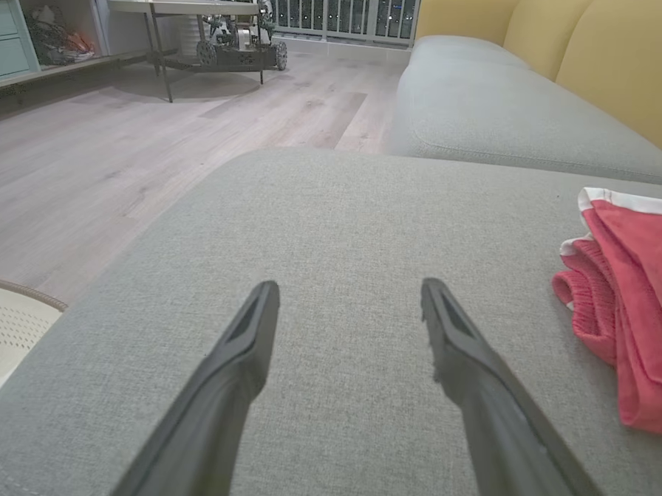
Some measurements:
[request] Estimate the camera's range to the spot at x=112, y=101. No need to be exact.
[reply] 1.96 metres from the camera.
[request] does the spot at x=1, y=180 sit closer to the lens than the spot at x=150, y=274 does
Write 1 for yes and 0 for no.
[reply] 0
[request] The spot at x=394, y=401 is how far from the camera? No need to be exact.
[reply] About 0.20 metres.
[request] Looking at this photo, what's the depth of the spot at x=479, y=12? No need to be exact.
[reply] Around 2.41 metres.
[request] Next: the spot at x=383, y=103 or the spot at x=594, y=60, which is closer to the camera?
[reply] The spot at x=594, y=60 is closest.
